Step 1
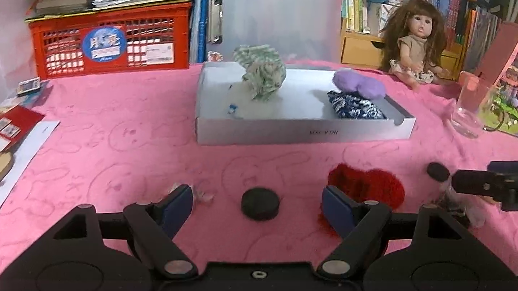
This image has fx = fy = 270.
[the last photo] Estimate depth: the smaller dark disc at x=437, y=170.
11.1 inches
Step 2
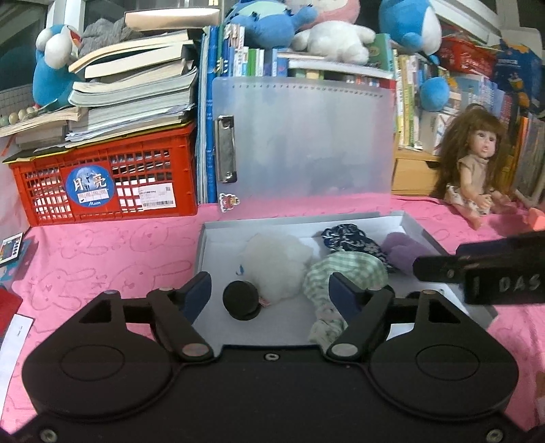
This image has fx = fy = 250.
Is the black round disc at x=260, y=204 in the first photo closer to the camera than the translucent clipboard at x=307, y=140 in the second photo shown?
Yes
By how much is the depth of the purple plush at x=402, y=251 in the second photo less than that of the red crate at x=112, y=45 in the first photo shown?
9.3 inches
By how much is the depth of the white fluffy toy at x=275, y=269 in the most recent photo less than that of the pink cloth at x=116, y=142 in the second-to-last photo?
2.0 inches
